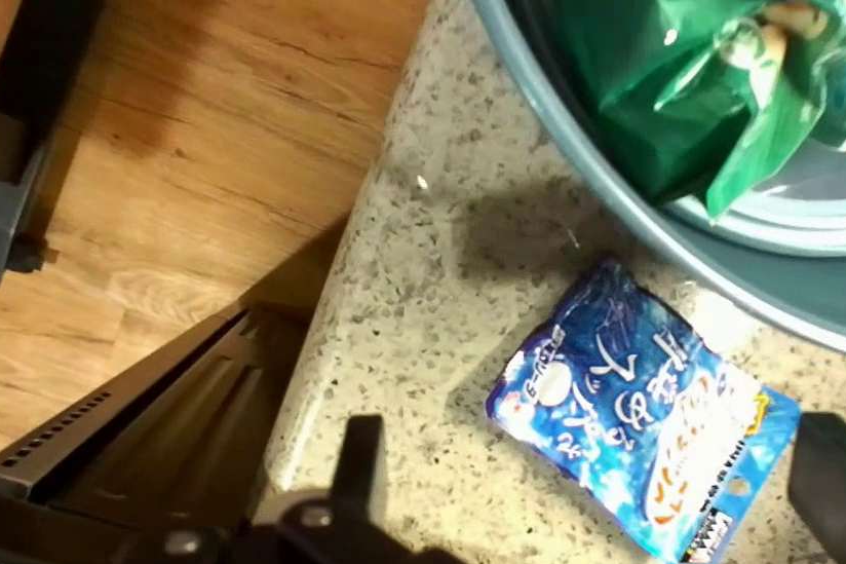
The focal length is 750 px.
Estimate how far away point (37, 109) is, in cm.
94.0
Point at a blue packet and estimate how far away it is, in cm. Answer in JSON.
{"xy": [652, 422], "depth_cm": 28.8}
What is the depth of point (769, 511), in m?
0.326
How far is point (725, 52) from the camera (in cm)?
18.3
